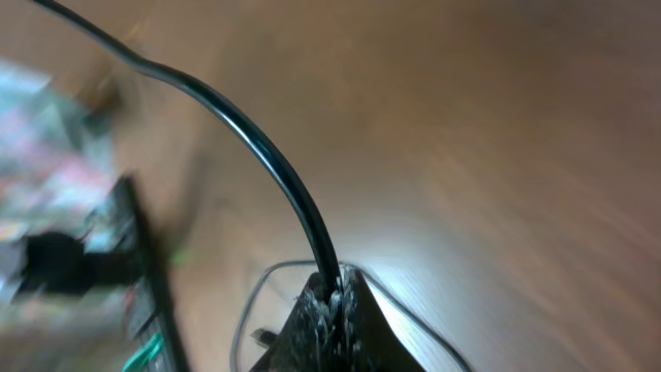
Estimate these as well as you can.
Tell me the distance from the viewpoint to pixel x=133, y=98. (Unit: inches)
28.2 inches
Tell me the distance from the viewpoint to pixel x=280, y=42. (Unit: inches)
18.3 inches
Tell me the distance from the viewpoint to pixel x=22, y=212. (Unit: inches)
39.0 inches
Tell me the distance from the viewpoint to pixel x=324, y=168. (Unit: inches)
14.8 inches
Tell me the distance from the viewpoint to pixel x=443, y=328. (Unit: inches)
10.8 inches
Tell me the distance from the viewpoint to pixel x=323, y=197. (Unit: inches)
14.5 inches
